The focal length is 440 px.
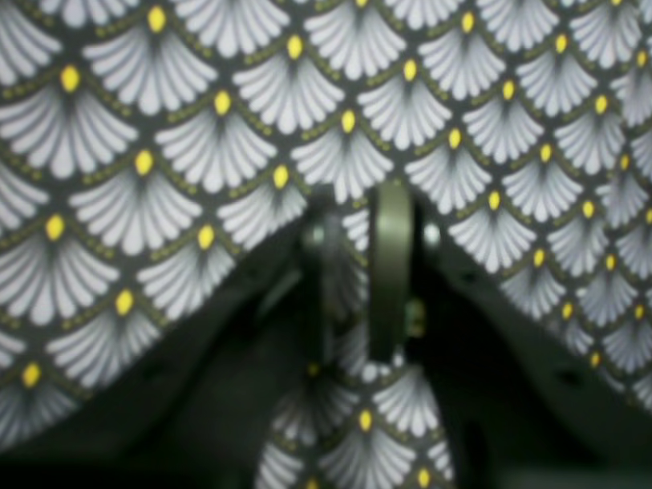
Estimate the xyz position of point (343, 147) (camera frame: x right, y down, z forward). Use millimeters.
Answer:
(6, -31, 137)

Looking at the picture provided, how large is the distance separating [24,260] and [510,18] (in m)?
0.168

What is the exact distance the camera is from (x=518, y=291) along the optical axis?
15.4 cm

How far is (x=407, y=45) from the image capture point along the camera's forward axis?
13.9 centimetres

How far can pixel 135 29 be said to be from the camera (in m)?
0.122

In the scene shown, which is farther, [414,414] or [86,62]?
[414,414]

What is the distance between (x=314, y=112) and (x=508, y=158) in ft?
0.231

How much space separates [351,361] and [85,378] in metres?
0.077

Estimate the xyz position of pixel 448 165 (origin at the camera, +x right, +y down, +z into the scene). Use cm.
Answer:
(4.2, -2.7, 14.5)

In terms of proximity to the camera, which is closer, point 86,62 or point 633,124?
point 86,62

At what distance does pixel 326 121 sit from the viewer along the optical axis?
0.135 metres

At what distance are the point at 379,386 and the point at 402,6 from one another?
12.5 cm

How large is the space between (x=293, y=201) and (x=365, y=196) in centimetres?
2.3

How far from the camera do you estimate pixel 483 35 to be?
14.4 centimetres

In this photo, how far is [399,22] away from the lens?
0.451 feet

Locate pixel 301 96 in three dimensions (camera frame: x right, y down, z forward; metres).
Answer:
(-0.007, -0.045, 0.133)

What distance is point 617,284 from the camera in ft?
0.538

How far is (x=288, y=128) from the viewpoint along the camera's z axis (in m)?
0.133

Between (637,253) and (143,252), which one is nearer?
(143,252)

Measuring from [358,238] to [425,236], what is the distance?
0.048m

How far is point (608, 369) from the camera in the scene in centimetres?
16.6
